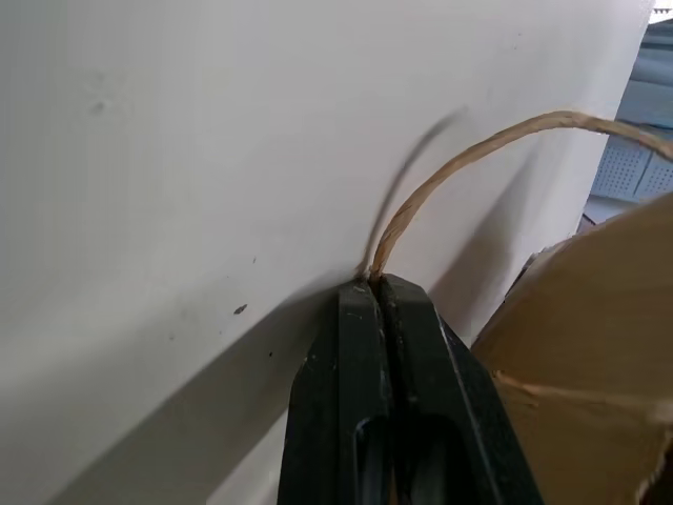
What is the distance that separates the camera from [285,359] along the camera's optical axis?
0.287 ft

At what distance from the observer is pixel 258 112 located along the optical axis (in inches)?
2.48

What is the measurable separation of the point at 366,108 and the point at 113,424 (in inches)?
2.71

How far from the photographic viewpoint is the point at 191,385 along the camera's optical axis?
0.066 m

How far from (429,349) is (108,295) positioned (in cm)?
5.0

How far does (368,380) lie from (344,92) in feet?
0.165

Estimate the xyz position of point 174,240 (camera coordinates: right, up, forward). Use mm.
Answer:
(-23, 2, 60)

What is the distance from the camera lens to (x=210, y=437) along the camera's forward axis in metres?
0.078

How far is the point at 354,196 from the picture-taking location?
0.086 meters

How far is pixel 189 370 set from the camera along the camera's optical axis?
72mm

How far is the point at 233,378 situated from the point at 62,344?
0.031 m

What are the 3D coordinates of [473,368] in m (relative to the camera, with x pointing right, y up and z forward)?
(0.024, -0.019, 0.069)

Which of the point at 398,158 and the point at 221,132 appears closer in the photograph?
the point at 221,132

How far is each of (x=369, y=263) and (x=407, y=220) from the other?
1.6 centimetres

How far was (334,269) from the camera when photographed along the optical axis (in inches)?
3.52

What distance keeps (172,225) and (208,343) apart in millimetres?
24

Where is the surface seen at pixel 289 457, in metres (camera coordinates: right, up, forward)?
(-0.006, -0.029, 0.059)

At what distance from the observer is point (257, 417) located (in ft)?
0.288

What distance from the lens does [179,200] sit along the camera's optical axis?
5.8 centimetres

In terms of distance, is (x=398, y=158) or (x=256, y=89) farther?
(x=398, y=158)
